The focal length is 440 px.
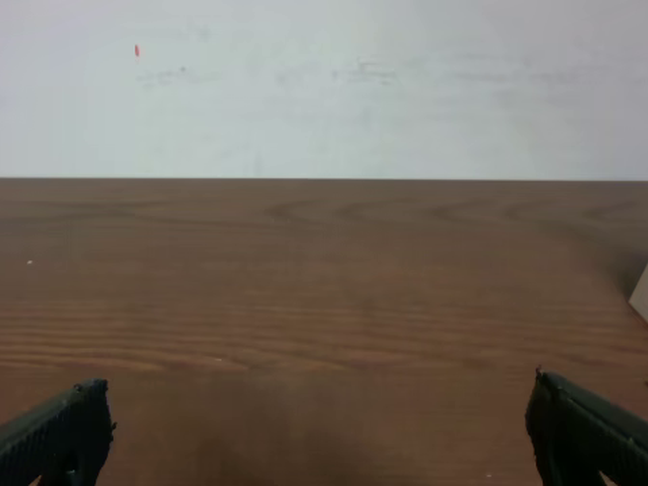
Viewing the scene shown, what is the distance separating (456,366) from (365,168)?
1.131 feet

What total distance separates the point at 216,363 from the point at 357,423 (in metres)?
0.112

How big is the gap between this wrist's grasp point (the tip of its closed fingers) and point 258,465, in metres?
0.193

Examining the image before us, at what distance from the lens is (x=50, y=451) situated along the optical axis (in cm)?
7.3

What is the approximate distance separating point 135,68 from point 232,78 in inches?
4.64

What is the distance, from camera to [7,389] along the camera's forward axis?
297 mm

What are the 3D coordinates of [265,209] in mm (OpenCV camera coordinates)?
(-72, -40, 534)

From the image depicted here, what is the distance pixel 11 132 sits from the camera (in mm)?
563

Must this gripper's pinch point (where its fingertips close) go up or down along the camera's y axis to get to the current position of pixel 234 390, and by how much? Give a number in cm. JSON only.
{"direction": "down", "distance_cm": 6.9}

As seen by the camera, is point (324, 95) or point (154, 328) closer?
point (154, 328)

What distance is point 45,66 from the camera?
0.520 metres

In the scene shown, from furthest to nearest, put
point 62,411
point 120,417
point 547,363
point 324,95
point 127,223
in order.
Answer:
point 324,95, point 127,223, point 547,363, point 120,417, point 62,411

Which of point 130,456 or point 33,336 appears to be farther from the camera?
point 33,336

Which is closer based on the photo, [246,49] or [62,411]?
[62,411]

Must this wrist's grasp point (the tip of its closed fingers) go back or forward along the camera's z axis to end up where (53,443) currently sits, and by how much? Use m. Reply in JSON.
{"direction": "back", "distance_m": 0.022}

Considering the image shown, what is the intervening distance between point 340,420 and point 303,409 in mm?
26

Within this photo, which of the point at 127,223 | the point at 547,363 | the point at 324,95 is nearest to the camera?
the point at 547,363

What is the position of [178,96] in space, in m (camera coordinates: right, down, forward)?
(-0.183, -0.184, 0.545)

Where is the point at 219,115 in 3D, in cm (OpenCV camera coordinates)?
(-13.5, -16.4, 55.9)

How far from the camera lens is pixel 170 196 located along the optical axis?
562mm

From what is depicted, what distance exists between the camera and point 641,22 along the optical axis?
522 mm

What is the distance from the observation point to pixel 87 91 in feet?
1.761

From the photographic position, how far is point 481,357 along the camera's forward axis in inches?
13.26

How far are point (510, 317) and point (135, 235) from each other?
0.387 metres

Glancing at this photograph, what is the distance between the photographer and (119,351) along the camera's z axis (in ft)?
1.083

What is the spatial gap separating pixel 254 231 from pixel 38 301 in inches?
8.59

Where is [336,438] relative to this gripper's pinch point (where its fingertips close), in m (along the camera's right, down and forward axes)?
(0.012, 0.088, 0.179)
